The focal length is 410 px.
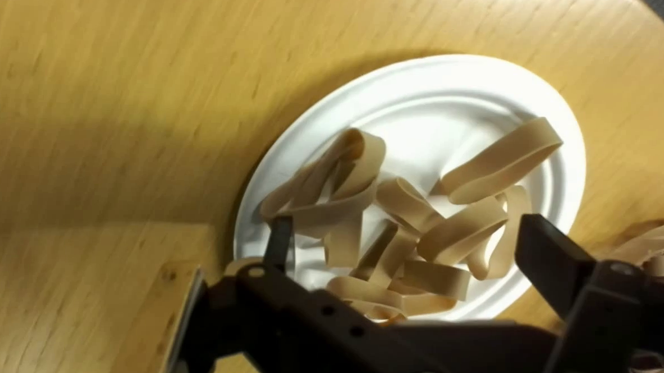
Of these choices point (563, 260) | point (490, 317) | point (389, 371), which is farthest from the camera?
point (490, 317)

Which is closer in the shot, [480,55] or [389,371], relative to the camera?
[389,371]

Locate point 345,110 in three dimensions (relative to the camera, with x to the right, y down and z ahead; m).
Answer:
(0.005, -0.029, 0.159)

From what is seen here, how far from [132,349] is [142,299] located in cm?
12.0

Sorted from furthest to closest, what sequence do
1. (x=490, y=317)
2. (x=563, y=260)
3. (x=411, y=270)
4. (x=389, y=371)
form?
(x=490, y=317) → (x=411, y=270) → (x=563, y=260) → (x=389, y=371)

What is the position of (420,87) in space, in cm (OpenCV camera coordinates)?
(3.5, -3.9, 16.3)

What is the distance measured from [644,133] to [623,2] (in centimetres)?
7.4

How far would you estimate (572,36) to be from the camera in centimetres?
17.6

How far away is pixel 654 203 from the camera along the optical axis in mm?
242

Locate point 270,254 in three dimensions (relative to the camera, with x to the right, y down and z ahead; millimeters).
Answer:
(-19, 21, 129)

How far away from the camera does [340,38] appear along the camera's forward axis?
156 mm

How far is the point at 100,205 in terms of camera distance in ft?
0.55

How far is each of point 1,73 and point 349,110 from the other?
11.8cm

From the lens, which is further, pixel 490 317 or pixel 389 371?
pixel 490 317

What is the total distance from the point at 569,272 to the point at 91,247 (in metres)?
0.18

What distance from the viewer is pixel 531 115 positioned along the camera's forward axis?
180 mm

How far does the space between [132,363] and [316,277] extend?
0.13m

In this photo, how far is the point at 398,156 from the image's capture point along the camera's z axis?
0.605 ft

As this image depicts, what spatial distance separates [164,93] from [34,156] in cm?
5.3

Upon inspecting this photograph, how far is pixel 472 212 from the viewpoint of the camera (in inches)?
7.28

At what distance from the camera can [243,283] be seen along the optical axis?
11.2 cm

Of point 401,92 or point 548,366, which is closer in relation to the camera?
point 548,366

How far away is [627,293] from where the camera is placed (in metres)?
0.11
